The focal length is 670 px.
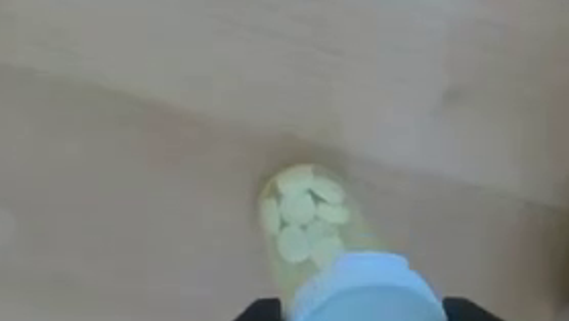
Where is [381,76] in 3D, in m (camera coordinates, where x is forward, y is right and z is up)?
(0.147, 0.021, 0.018)

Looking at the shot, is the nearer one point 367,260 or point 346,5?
point 367,260

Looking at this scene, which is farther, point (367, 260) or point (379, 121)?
point (379, 121)

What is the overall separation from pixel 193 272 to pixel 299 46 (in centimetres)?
6.0

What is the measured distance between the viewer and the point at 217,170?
152 millimetres

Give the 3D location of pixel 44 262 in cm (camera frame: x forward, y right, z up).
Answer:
(15.6, -5.6, -2.4)

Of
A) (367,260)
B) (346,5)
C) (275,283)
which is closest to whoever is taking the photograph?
(367,260)

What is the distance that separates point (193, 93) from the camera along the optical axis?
0.476ft

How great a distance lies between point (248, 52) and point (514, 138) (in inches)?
2.55

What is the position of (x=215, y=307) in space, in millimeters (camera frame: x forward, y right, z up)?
(164, -17, -37)

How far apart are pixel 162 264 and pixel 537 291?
0.316ft

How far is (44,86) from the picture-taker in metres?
0.142

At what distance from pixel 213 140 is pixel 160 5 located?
1.20 inches

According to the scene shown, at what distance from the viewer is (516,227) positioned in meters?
0.163

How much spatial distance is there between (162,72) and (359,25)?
0.043 m

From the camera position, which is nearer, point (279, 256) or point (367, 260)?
point (367, 260)

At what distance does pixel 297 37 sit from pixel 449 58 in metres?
0.034

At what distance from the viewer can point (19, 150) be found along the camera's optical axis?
146mm

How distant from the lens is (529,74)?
5.88 inches

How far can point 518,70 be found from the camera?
0.489ft

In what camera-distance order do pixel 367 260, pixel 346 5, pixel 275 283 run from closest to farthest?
1. pixel 367 260
2. pixel 346 5
3. pixel 275 283

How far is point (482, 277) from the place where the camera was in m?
0.167

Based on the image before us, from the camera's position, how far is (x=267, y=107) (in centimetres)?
14.7
